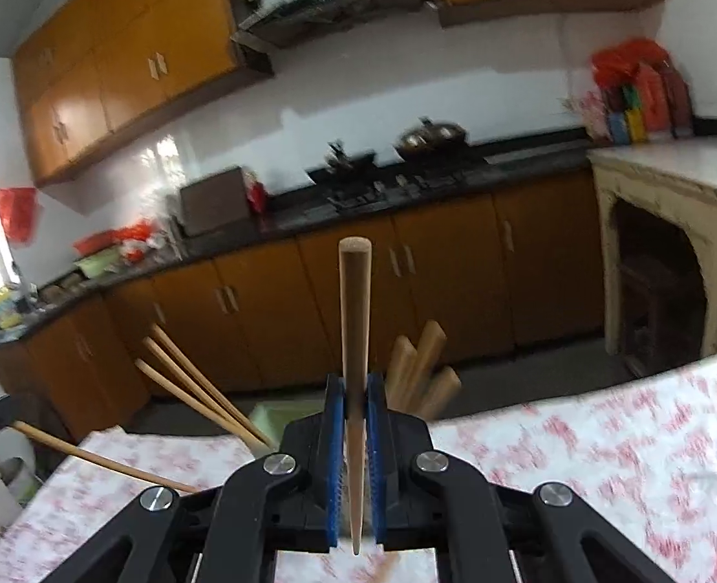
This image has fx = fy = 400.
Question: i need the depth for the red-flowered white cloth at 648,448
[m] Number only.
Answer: 0.342

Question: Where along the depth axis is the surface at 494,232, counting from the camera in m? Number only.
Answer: 1.408

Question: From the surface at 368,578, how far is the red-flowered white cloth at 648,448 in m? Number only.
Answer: 0.338

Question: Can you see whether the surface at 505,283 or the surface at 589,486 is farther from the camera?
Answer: surface at 505,283

